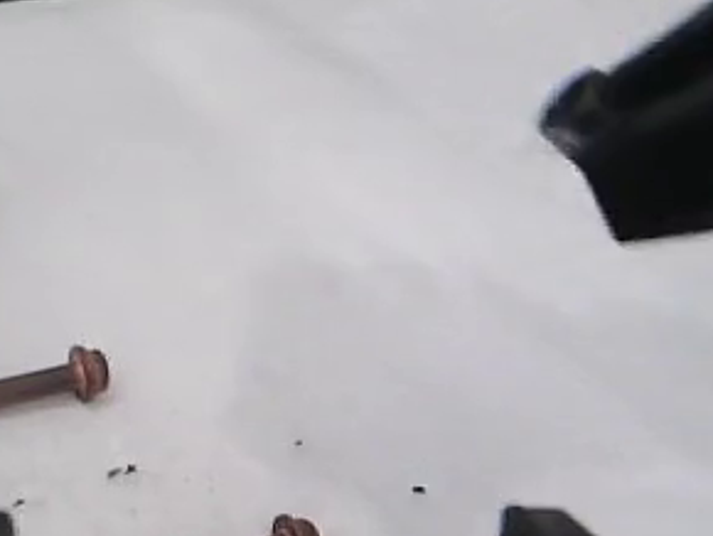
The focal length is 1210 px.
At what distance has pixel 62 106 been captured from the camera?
0.566 metres

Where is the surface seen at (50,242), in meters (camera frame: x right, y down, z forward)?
(-0.124, -0.010, 0.482)

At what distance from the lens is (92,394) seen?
1.353 feet

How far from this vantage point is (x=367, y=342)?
494mm

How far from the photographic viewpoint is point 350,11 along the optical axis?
30.00 inches

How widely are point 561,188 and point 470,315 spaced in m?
0.149

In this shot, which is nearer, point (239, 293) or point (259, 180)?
point (239, 293)

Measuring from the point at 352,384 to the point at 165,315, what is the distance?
0.253 ft

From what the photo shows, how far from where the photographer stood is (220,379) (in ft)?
1.468

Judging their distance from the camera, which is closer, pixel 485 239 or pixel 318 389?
pixel 318 389

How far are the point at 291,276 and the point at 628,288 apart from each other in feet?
0.573

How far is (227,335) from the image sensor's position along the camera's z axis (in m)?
0.470

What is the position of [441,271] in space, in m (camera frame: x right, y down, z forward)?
(0.038, 0.002, 0.553)

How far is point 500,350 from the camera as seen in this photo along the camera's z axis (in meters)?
0.519

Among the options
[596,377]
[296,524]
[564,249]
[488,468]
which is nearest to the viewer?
[296,524]

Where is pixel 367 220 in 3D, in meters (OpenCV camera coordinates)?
(0.005, -0.022, 0.571)

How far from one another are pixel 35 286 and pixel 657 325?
28.6cm

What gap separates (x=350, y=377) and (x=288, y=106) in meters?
0.208

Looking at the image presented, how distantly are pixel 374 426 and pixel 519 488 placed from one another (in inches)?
2.25

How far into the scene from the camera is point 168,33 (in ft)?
2.172

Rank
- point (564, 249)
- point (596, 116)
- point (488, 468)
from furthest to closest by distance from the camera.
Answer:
point (564, 249)
point (488, 468)
point (596, 116)

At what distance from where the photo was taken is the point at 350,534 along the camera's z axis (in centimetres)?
40.8

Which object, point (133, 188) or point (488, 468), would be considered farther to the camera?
point (133, 188)
